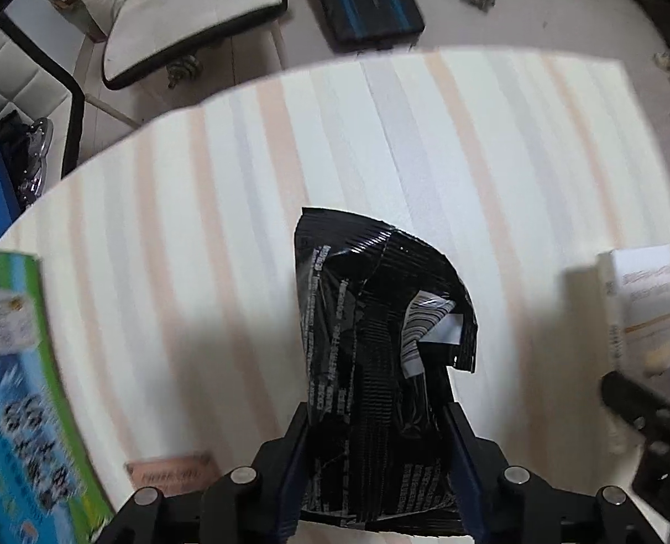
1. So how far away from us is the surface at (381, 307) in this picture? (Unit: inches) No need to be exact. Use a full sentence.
The camera sees the surface at (381, 307) at a depth of 3 inches.
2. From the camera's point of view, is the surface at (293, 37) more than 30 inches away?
Yes.
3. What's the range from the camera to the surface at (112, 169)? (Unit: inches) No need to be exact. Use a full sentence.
The camera sees the surface at (112, 169) at a depth of 7 inches.
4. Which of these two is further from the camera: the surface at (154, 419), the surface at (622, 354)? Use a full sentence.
Out of the surface at (154, 419) and the surface at (622, 354), the one further from the camera is the surface at (154, 419).
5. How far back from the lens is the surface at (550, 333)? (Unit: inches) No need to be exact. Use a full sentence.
Along the camera's viewing axis, the surface at (550, 333) is 6 inches out.
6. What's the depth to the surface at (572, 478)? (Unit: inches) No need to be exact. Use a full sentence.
The distance from the camera to the surface at (572, 478) is 5 inches.
